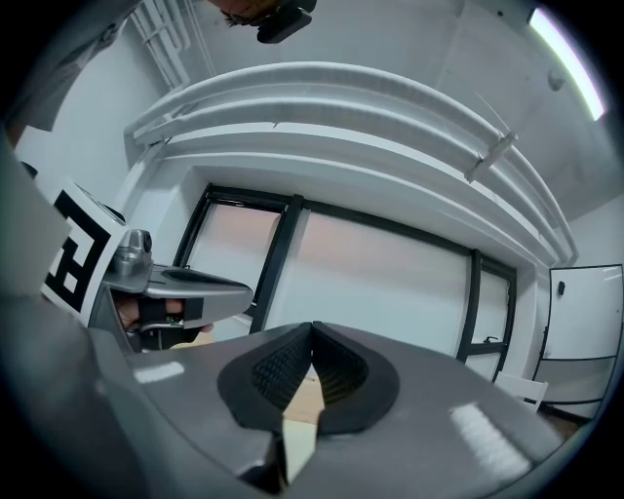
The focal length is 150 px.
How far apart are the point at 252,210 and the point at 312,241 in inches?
22.49

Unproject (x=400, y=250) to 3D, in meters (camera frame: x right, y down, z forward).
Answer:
(0.675, 0.009, 1.041)

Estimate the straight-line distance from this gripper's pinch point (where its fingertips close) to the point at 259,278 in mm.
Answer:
927

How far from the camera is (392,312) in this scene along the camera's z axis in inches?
36.69

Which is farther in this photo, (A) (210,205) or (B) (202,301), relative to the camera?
(A) (210,205)

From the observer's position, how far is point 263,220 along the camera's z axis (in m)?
1.112

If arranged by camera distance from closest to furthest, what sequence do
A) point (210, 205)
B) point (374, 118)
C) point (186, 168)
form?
point (374, 118) → point (186, 168) → point (210, 205)

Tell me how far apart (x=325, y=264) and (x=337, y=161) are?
709 mm

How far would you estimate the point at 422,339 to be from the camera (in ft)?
2.820

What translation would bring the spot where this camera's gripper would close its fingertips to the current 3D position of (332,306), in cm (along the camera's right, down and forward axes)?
(14.2, 33.8, 85.8)

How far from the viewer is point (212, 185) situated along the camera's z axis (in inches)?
45.62

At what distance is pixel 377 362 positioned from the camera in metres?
0.054

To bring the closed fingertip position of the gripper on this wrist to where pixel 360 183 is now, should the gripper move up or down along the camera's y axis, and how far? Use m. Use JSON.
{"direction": "up", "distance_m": 0.447}

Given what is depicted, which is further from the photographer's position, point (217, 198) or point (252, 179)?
point (217, 198)

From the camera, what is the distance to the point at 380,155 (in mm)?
766

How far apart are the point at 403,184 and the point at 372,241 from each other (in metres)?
0.454

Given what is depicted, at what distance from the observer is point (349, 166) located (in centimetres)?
84.9

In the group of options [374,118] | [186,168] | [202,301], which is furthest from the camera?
[186,168]

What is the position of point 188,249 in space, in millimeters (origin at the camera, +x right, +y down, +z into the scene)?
(-1091, 1, 1054)

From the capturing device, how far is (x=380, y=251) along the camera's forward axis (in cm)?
104.5

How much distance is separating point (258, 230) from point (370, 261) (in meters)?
0.878

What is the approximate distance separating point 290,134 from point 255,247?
821 millimetres

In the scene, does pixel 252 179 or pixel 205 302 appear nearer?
pixel 205 302

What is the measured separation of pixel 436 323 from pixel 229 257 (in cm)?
172.6

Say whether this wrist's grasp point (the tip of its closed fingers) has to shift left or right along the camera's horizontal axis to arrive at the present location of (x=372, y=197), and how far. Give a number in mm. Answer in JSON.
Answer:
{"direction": "right", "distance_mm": 384}

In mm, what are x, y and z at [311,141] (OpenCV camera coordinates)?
(-12, -689, 808)

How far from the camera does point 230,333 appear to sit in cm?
89.7
